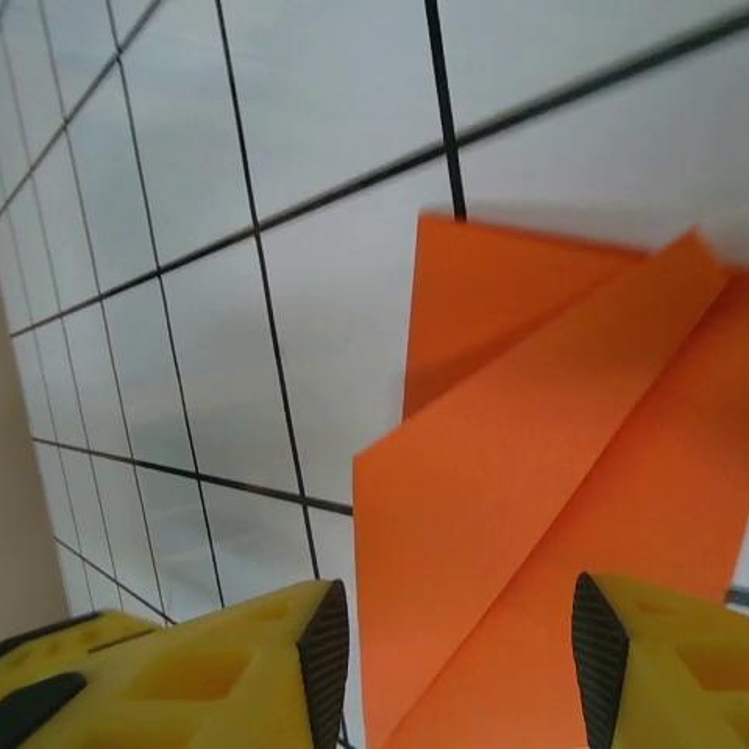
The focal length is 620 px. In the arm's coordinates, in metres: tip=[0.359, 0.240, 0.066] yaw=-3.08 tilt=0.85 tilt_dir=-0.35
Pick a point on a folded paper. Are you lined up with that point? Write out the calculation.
Folded paper: pixel (573, 484)
Spot straight below the gripper: (637, 516)
Error right in the image ~ -0.013 m
Error up in the image ~ 0.005 m
Image right, in the arm's axes = (cos(yaw), sin(yaw)) = (cos(-3.08), sin(-3.08)) = (-0.998, -0.062)
Image up, in the arm's axes = (-sin(yaw), cos(yaw)) = (0.062, -0.998)
Move = error right * image right + error up * image up = -0.013 * (-0.998, -0.062) + 0.005 * (0.062, -0.998) = (0.013, -0.004) m
Goal = tip + move = (0.359, 0.240) + (0.013, -0.004) = (0.372, 0.236) m
Length of the move = sqrt(0.013**2 + (-0.004)**2) = 0.014 m
Lined up (within 0.02 m)? 0.014 < 0.02, so yes
